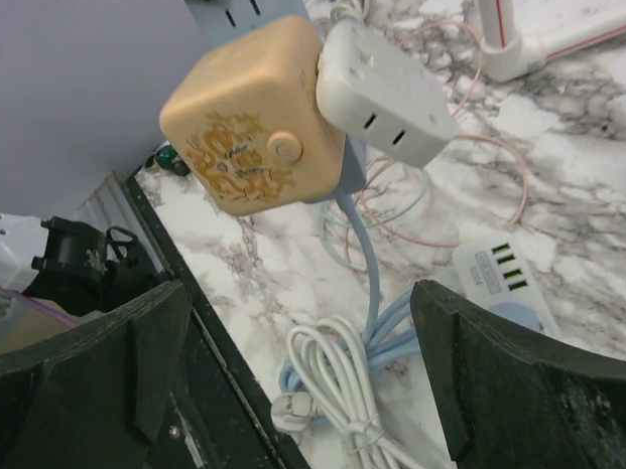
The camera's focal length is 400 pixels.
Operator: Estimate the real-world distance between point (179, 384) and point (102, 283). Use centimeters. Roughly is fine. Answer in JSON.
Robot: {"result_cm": 14}
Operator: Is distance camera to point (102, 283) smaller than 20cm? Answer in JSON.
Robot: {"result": false}
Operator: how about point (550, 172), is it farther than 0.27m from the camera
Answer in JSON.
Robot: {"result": true}
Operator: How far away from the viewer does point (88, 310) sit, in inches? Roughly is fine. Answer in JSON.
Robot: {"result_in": 18}
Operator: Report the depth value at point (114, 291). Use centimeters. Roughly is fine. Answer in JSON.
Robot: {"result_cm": 46}
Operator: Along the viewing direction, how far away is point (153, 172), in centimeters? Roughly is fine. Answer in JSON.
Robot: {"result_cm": 64}
